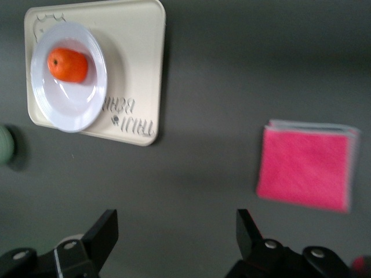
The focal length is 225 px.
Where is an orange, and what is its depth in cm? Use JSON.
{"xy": [67, 64], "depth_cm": 43.7}
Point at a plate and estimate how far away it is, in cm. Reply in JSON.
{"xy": [75, 107], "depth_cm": 51.0}
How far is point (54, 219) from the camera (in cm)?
60.0
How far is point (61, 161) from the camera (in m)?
0.559
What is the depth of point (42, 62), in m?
0.525
